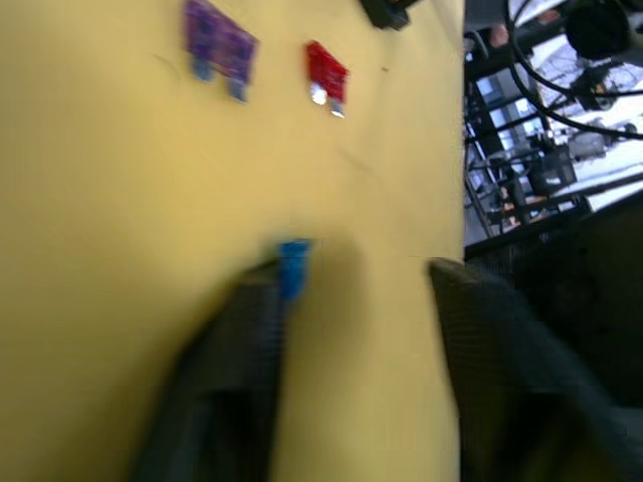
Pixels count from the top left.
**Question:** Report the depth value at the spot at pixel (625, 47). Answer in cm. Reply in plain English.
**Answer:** Somewhere near 36.5 centimetres.

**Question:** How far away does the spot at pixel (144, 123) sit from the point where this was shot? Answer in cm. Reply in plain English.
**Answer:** Approximately 7.4 centimetres.

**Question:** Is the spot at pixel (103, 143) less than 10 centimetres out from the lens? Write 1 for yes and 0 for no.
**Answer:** 1

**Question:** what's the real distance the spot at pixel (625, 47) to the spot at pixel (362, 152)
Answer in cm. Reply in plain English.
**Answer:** I'd say 38.8 centimetres.

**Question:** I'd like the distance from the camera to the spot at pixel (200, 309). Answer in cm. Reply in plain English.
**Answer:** Roughly 7.2 centimetres.

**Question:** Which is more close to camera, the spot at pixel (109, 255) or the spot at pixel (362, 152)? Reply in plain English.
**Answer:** That's the spot at pixel (109, 255).

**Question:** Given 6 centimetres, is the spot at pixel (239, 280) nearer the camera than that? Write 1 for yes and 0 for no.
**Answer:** 0

